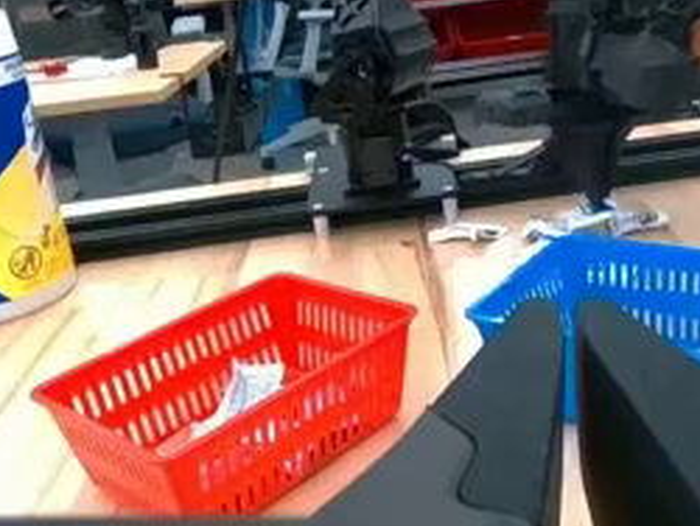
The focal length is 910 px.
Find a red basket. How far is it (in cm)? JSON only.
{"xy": [124, 401], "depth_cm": 44.6}
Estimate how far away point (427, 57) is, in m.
0.74
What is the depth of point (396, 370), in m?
0.46
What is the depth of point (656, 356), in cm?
8.6
